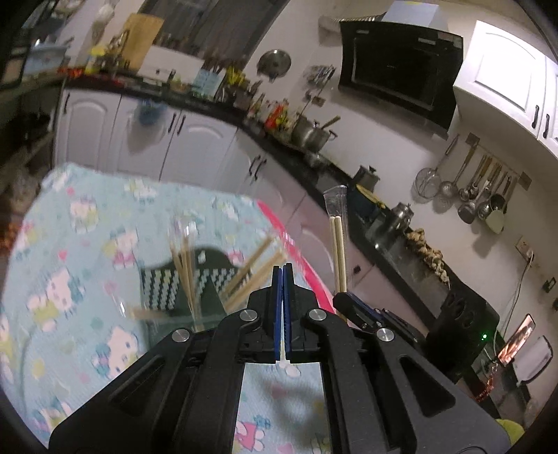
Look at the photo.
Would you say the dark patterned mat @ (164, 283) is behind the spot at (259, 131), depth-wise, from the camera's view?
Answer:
no
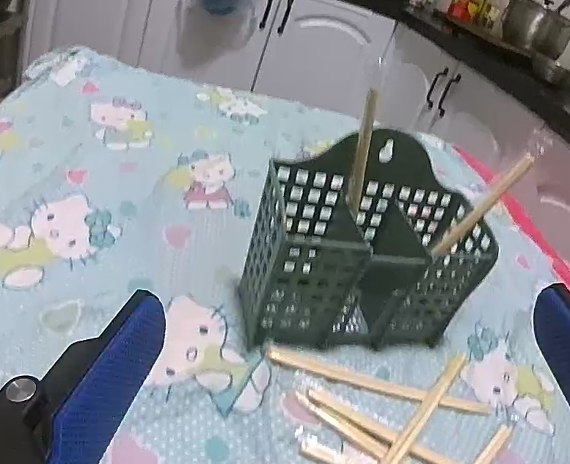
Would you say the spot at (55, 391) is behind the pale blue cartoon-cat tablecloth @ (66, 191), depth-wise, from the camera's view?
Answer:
no
